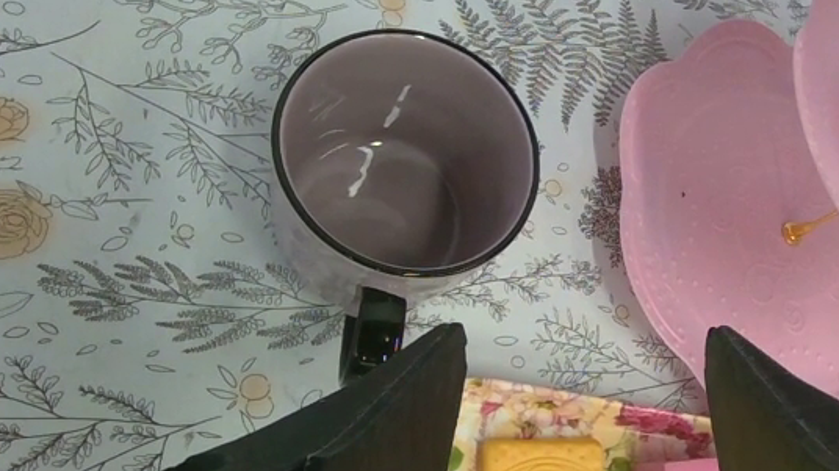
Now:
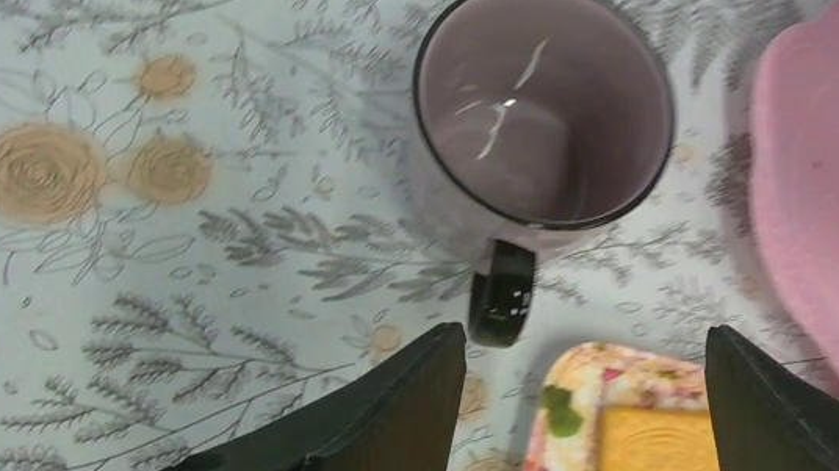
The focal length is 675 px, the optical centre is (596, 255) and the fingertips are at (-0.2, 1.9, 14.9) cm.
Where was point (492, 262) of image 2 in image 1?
[360, 310]
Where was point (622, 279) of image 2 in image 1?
[499, 313]
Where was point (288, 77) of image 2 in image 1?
[140, 120]
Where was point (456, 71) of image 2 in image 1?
[320, 115]
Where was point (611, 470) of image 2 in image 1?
out of view
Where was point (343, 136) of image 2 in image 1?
[203, 181]
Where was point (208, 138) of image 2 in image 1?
[47, 186]
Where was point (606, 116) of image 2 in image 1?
[475, 157]
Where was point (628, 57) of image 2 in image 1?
[493, 101]
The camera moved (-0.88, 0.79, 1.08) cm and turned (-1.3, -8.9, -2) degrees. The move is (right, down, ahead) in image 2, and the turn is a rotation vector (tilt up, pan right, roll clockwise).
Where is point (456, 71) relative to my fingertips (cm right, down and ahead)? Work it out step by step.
In image 1: (320, 115)
Lens distortion: small
Corrected for the turn = (320, 115) rotated by (1.3, 8.9, 2) degrees = (440, 99)
Parallax in y = 99 - 71 = 28 px
Pixels from centre = 99 - 255 = -156 px
Depth = (focal length * move down - pixels from centre * move ahead) / parallax = (675 * 0.79 - (-156) * 1.08) / 28 = (533.25 - (-168.48)) / 28 = 701.73 / 28 = 25.1 cm
Right of the camera = (x - centre x) * depth / focal length = (456 - 596) * 25.1 / 675 = -5.2 cm
Down from the camera = (y - centre y) * depth / focal length = (71 - 255) * 25.1 / 675 = -6.8 cm
Offset = (right, down, depth) - fingertips = (-5.2, -6.8, 25.1) - (-0.2, 1.9, 14.9) = (-5.0, -8.7, 10.2) cm
Would the fingertips close on that exact spot? no
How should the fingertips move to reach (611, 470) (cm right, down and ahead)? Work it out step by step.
In image 1: out of view, so can't triangulate
Depth: about 27.1 cm
Right of the camera = (x - centre x) * depth / focal length = (611 - 596) * 27.1 / 675 = 0.6 cm
Down from the camera = (y - centre y) * depth / focal length = (470 - 255) * 27.1 / 675 = 8.6 cm
Offset = (right, down, depth) - fingertips = (0.6, 8.6, 27.1) - (-0.2, 1.9, 14.9) = (0.8, 6.7, 12.2) cm
Would the fingertips close on that exact spot? no
